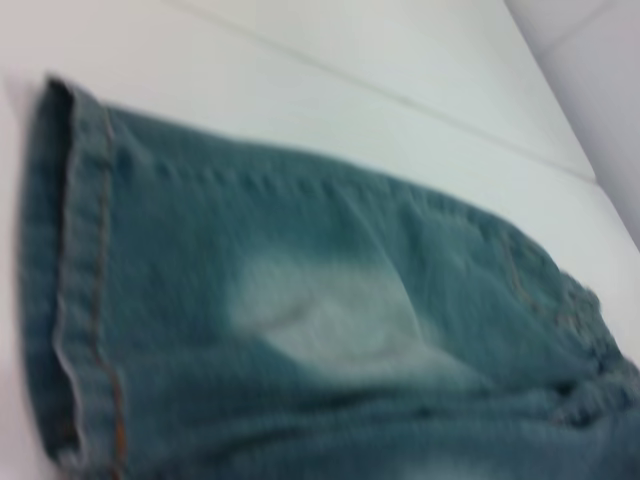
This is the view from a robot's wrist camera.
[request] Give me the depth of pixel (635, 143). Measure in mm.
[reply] ~898 mm
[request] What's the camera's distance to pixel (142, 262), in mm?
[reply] ~270 mm
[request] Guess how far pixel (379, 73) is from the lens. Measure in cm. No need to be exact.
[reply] ~55 cm
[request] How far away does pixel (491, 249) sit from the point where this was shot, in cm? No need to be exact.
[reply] ~49 cm
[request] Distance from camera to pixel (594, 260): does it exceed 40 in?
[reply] No
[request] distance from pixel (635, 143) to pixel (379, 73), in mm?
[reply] ~538 mm
